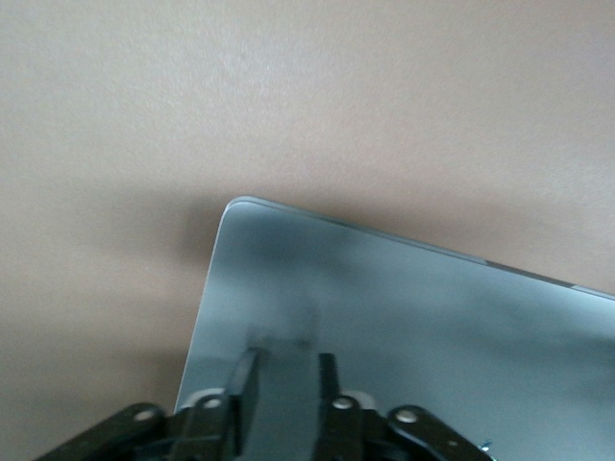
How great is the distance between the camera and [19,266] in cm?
15.9

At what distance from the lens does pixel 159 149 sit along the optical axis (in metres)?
0.157

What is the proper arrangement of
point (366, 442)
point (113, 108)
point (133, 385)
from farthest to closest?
1. point (133, 385)
2. point (113, 108)
3. point (366, 442)

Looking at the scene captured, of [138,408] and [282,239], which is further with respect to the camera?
[282,239]

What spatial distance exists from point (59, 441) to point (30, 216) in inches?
4.27

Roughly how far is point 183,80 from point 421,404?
19.1 centimetres

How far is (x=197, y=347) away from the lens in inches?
6.69

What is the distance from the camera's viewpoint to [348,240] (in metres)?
0.168

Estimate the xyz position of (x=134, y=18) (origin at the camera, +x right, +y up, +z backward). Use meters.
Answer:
(-0.070, 0.086, -0.146)

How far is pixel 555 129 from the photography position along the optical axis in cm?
17.8

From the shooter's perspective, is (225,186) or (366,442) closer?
(366,442)

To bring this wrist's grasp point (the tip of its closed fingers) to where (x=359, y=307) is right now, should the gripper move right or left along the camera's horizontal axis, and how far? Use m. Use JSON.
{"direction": "right", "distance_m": 0.034}

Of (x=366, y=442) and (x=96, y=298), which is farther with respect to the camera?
(x=96, y=298)

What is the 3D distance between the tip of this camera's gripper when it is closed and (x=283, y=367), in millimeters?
12

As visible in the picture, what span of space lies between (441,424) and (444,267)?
0.086m

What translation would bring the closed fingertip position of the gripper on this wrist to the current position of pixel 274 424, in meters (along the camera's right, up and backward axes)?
(-0.007, -0.031, -0.018)

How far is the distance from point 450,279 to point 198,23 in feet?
0.521

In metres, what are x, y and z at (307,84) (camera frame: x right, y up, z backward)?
(-0.001, 0.064, -0.159)

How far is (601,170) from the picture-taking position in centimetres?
18.5

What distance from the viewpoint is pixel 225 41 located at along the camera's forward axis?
152 mm

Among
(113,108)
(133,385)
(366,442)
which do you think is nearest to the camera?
(366,442)

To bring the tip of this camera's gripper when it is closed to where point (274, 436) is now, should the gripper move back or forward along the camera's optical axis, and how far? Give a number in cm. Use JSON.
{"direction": "forward", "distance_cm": 1.9}

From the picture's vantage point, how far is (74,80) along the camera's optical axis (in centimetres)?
14.8

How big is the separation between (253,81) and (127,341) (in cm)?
13.0

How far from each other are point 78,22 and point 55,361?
145 millimetres

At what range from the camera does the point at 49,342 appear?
16.7 centimetres

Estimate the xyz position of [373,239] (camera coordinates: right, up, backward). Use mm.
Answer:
(29, -2, -170)
